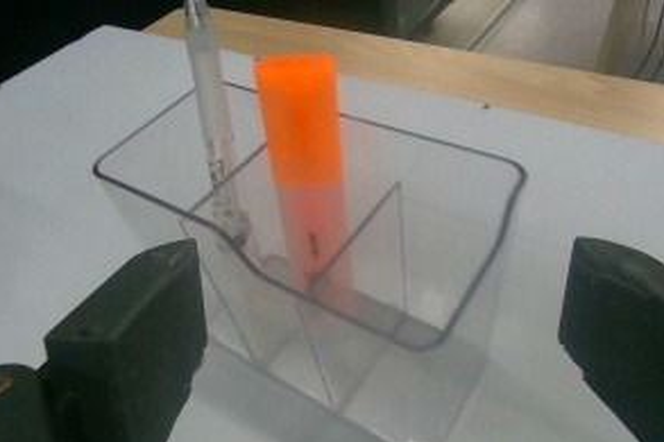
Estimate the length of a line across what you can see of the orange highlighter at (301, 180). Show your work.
True size ≈ 2.3 cm
Opposite edges: (275, 183), (343, 177)
Size in the image = √((343 − 275)² + (183 − 177)²) = 68 px
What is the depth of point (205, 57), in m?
0.178
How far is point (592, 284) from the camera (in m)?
0.089
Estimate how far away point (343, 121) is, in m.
0.166
